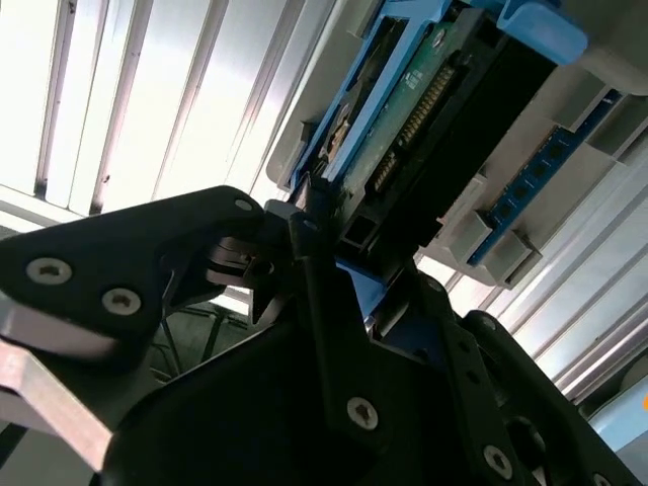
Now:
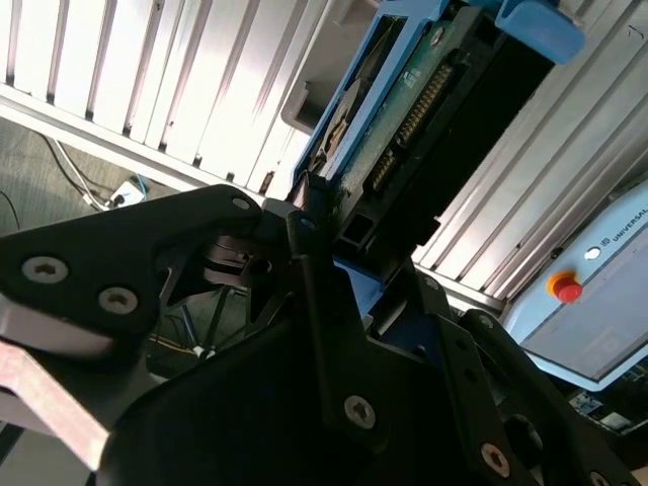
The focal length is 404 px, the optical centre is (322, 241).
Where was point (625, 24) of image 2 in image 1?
out of view
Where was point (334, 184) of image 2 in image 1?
moved
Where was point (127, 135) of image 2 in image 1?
[42, 195]
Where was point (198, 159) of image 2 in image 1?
hidden
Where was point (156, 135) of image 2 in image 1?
[84, 196]
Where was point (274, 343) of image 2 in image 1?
on the gripper
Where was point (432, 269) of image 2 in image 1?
hidden
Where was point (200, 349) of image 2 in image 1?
hidden
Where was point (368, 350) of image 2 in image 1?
on the gripper
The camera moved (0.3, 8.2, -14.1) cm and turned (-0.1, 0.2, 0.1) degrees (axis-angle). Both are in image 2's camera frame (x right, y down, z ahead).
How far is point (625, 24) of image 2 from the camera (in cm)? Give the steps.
Same point in image 1: out of view, so can't triangulate
Depth by eye ≈ 38.2 cm
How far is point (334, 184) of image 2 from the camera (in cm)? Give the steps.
Same point in image 1: it moved, so can't triangulate
Depth by eye ≈ 14.5 cm
